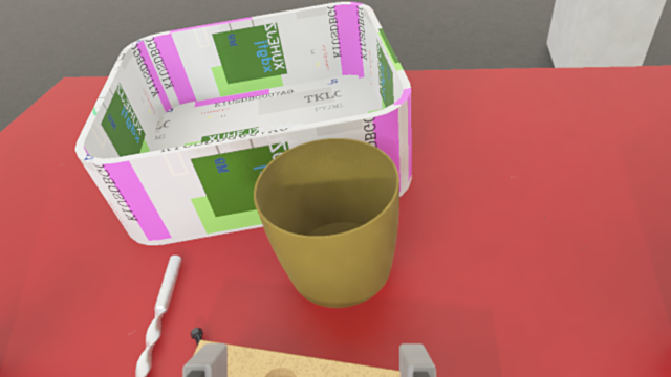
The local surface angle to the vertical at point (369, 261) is 5 degrees.
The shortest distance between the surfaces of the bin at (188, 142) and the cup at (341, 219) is 0.6 cm.
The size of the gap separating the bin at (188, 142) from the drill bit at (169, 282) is 1.9 cm.
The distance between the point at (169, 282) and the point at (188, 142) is 15.4 cm.
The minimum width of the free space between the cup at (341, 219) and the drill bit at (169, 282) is 7.2 cm.
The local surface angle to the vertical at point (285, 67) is 0 degrees.
